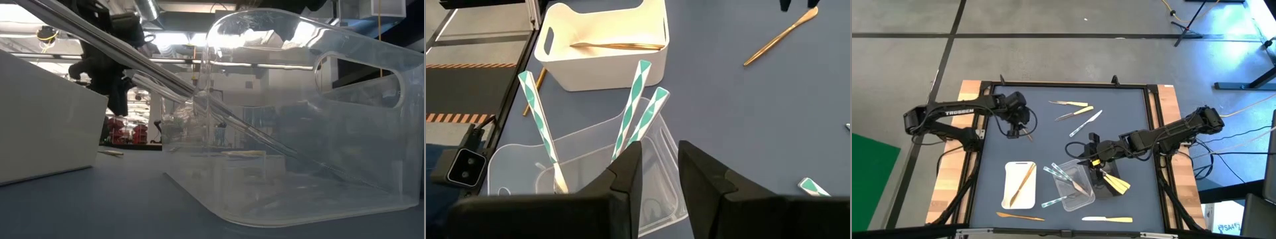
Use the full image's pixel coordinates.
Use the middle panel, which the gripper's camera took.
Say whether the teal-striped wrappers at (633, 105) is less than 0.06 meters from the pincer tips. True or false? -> False
